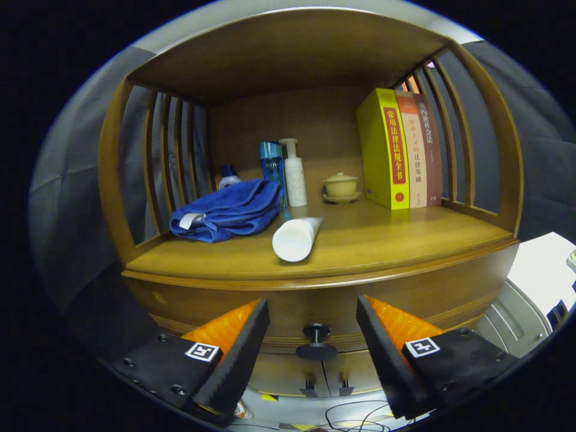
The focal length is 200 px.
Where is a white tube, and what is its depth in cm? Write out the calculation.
Pixel: (295, 234)
Endpoints: (278, 229), (313, 242)
Apparent size = sqrt((313 - 278)^2 + (242 - 229)^2) = 37 px
Real size: about 3.4 cm
Depth = focal length * real size / apparent size = 200 * 3.4 / 37 = 18.4 cm
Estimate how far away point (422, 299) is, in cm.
16.7
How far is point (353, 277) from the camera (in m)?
0.163
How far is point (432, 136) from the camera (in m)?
0.292
